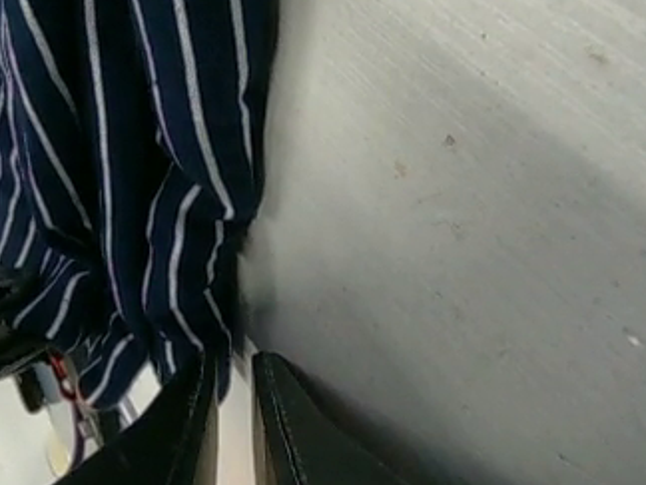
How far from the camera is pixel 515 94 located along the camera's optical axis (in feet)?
0.217

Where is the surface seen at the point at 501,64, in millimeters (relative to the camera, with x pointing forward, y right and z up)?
(66, 15, 15)

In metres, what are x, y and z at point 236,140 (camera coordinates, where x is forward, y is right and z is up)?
(0.106, -0.012, 0.014)

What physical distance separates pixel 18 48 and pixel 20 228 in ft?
0.187

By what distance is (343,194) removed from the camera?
0.323 feet

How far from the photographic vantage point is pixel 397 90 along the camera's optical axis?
0.262ft

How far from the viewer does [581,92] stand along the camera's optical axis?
6.0cm

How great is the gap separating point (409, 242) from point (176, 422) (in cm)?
3.7

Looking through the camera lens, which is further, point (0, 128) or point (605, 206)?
point (0, 128)

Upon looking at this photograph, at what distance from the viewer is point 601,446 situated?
7.5 cm

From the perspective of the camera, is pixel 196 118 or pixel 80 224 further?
pixel 80 224

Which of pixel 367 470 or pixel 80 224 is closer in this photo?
pixel 367 470

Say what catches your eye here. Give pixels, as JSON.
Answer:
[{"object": "underwear", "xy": [128, 10]}]

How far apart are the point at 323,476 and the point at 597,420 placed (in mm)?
28

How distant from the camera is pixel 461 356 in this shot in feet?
0.294

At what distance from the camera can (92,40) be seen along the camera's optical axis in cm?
10.1

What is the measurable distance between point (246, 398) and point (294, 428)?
0.266ft

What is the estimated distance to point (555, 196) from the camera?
67mm
